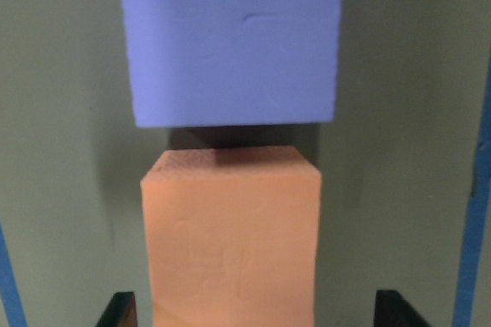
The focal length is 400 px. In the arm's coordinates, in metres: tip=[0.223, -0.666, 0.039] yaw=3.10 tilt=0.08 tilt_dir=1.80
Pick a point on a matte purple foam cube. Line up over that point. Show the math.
Matte purple foam cube: at (214, 63)
Where the gripper would land: (255, 298)
Error right in the image ≈ -0.013 m
Error up in the image ≈ 0.089 m
Image right, in the arm's axes = (cos(yaw), sin(yaw)) = (cos(3.10), sin(3.10)) = (-0.999, 0.042)
Image up, in the arm's axes = (-sin(yaw), cos(yaw)) = (-0.042, -0.999)
Move = error right × image right + error up × image up = -0.013 × (-0.999, 0.042) + 0.089 × (-0.042, -0.999) = (0.009, -0.089) m
New position = tip + move = (0.223, -0.666) + (0.009, -0.089) = (0.232, -0.755) m
Length of the move = √(0.009² + (-0.089)²) = 0.089 m
Lined up before moving (within 0.02 m)? 0.089 ≥ 0.02, so no
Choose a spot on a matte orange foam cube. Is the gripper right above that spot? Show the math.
Matte orange foam cube: at (231, 215)
Where the gripper would land: (255, 298)
Error right in the image ≈ -0.009 m
Error up in the image ≈ 0.042 m
Image right, in the arm's axes = (cos(yaw), sin(yaw)) = (cos(3.10), sin(3.10)) = (-0.999, 0.042)
Image up, in the arm's axes = (-sin(yaw), cos(yaw)) = (-0.042, -0.999)
Move = error right × image right + error up × image up = -0.009 × (-0.999, 0.042) + 0.042 × (-0.042, -0.999) = (0.007, -0.042) m
New position = tip + move = (0.223, -0.666) + (0.007, -0.042) = (0.230, -0.708) m
Length of the move = √(0.007² + (-0.042)²) = 0.043 m
Lined up (within 0.02 m)? 0.043 ≥ 0.02, so no
